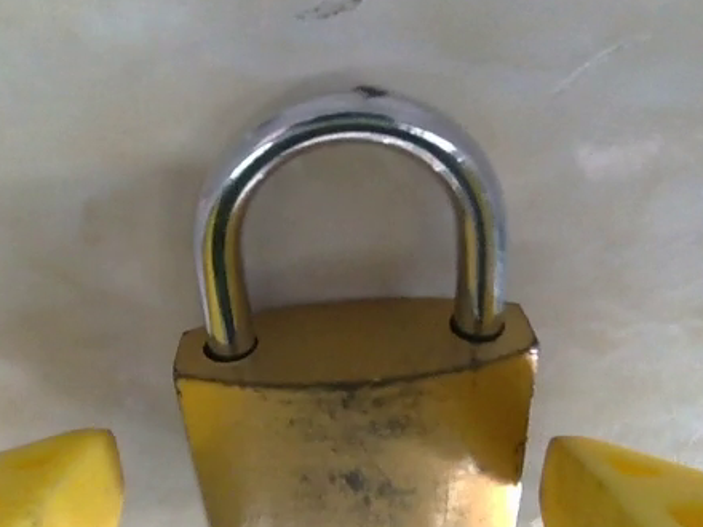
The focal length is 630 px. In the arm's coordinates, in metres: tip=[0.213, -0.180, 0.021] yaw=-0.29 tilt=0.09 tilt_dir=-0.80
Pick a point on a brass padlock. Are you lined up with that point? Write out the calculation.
Brass padlock: at (361, 447)
Going straight down, the gripper lands at: (331, 466)
Error right in the picture: about 0.004 m
Error up in the picture: about 0.012 m
Picture right, in the arm's axes = (cos(yaw), sin(yaw)) = (cos(-0.29), sin(-0.29)) = (0.958, -0.286)
Picture up, in the arm's axes = (-sin(yaw), cos(yaw)) = (0.286, 0.958)
Move = error right * picture right + error up * picture up = 0.004 * (0.958, -0.286) + 0.012 * (0.286, 0.958) = (0.007, 0.010) m
Target = tip + move = (0.213, -0.180) + (0.007, 0.010) = (0.220, -0.170) m
Distance to move = sqrt(0.007^2 + 0.010^2) = 0.012 m
Lined up (within 0.02 m)? 0.012 < 0.02, so yes
